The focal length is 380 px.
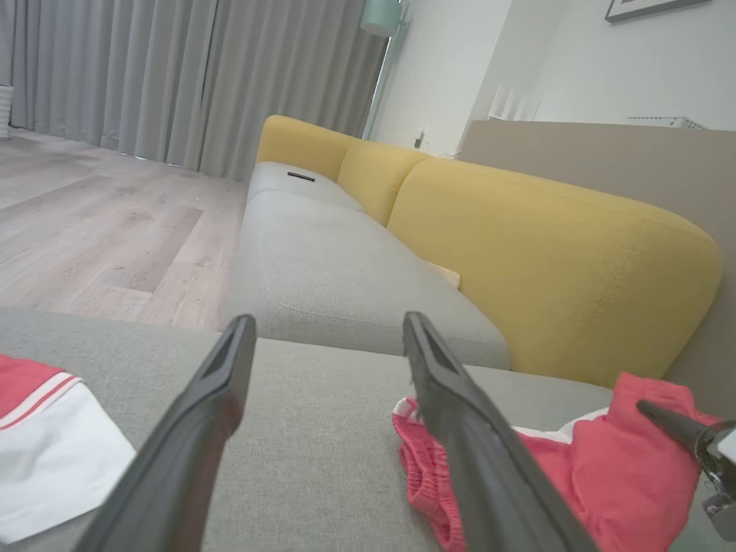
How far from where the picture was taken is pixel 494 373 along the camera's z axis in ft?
1.871

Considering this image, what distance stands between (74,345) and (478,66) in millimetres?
2095

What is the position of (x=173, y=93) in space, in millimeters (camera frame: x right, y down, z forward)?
(-1696, -1609, 3146)

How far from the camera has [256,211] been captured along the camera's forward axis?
4.050ft

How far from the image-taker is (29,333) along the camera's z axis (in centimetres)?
32.1

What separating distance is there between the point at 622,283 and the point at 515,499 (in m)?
0.809

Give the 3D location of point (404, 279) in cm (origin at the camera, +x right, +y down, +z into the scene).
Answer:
(8.3, 0.9, 88.9)

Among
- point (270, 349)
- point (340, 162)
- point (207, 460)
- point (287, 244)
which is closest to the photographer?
point (207, 460)

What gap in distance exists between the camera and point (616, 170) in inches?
44.20

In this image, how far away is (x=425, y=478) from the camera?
25.5cm

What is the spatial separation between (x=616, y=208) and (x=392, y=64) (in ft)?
9.909

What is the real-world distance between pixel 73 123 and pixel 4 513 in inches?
155.60

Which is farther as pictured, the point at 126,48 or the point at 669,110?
the point at 126,48

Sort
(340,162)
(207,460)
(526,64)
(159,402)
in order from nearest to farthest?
(207,460) → (159,402) → (526,64) → (340,162)

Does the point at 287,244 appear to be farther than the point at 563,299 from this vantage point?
Yes

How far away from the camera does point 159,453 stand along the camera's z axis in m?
0.059

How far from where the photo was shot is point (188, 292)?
123.7cm

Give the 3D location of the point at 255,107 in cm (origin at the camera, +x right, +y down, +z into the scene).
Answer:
(-102.6, -154.1, 338.1)

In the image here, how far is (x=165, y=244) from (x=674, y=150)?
5.714 feet

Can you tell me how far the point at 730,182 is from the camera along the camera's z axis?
0.853m

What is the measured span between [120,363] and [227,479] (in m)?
0.161

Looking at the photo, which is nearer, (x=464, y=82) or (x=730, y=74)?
(x=730, y=74)

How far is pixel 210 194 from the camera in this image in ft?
8.800
